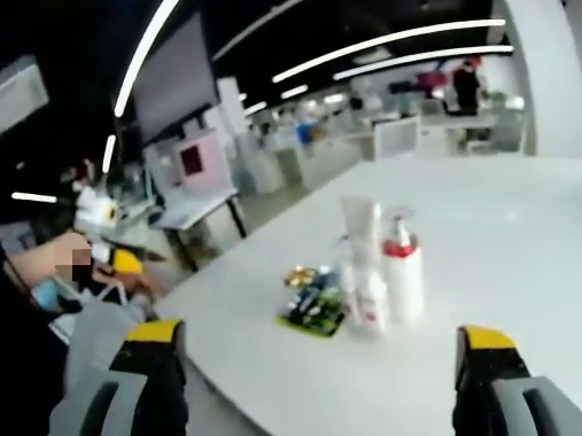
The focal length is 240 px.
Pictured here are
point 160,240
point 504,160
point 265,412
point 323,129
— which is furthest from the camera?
point 323,129

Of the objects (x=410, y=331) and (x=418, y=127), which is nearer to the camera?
(x=410, y=331)

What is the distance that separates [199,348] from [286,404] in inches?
8.17

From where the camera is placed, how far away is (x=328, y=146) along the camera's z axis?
9.015 feet

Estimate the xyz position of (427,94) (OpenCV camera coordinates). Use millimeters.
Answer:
(2433, -2271, 3505)

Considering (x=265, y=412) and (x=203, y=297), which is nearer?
(x=265, y=412)

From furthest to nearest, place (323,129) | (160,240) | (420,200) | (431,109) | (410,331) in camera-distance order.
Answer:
1. (431,109)
2. (323,129)
3. (160,240)
4. (420,200)
5. (410,331)

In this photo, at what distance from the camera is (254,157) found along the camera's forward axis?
3.854 m

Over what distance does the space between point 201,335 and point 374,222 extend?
37.3 centimetres

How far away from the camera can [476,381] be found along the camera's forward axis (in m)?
0.047

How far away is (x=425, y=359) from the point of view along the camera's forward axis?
0.748 feet

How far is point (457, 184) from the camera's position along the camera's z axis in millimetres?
644

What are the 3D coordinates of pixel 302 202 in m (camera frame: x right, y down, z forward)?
(0.044, -0.059, 0.931)

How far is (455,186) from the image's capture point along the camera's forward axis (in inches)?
24.97

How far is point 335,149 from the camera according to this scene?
2728 millimetres

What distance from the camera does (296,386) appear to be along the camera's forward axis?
0.852 ft

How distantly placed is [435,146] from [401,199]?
183.8cm

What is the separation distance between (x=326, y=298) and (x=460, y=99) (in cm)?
451.8

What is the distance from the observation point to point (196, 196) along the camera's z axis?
945mm

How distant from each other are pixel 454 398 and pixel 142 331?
0.290 m

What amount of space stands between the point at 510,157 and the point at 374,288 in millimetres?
986

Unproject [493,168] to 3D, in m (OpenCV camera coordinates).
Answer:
(0.746, -0.188, 0.662)

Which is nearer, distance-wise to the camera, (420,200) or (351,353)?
(351,353)
